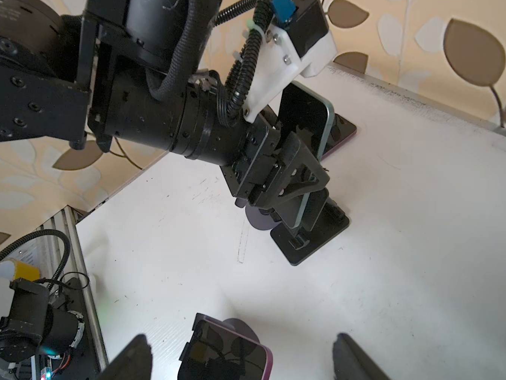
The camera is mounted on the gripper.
the black folding stand at [313, 238] left or right of hand = right
the purple phone at [223, 379] from fingertips, gripper axes = left 2 cm; down 16 cm; forward 9 cm
axial distance tip to the black folding stand at [313, 238] = 28 cm
